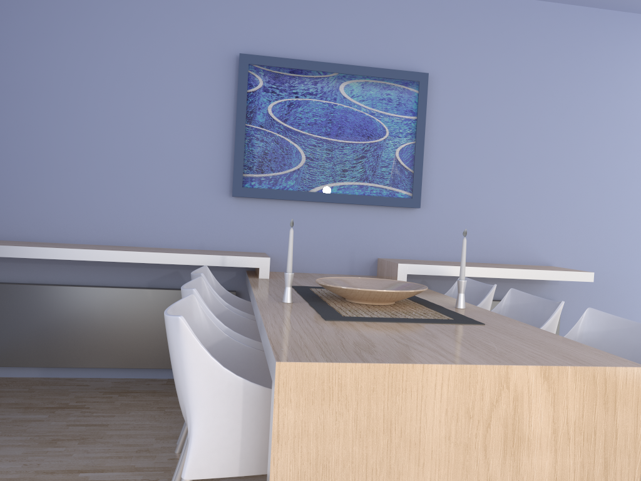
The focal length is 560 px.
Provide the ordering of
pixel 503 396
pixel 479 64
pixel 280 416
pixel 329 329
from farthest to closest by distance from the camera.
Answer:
pixel 479 64 > pixel 329 329 > pixel 503 396 > pixel 280 416

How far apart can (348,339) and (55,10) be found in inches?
117

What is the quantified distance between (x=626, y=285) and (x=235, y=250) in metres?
2.86

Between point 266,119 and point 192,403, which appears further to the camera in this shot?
point 266,119

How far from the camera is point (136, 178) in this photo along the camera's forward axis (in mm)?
3495

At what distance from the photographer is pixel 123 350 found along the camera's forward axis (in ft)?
11.3

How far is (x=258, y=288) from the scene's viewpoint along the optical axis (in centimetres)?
272

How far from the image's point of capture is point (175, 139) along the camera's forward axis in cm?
353

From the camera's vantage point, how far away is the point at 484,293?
10.1 feet

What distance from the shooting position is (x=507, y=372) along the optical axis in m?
1.42

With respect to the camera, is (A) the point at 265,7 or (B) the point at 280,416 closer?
(B) the point at 280,416

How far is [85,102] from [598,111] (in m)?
3.50

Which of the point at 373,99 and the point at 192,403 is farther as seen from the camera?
the point at 373,99

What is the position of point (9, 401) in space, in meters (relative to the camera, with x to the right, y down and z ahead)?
(-1.68, 0.87, 2.99)

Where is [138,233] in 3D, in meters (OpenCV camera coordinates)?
(-1.15, -0.04, 3.51)

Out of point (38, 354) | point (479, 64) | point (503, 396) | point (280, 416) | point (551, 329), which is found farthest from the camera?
point (479, 64)

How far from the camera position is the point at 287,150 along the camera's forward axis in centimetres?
357

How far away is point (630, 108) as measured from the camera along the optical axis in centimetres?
403

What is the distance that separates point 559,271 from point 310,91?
6.39 ft

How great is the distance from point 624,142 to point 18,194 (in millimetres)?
4129

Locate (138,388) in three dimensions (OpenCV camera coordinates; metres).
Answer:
(-1.10, 0.89, 3.34)

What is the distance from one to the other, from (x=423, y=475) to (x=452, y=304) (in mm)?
1239

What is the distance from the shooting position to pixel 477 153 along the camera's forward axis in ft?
12.7
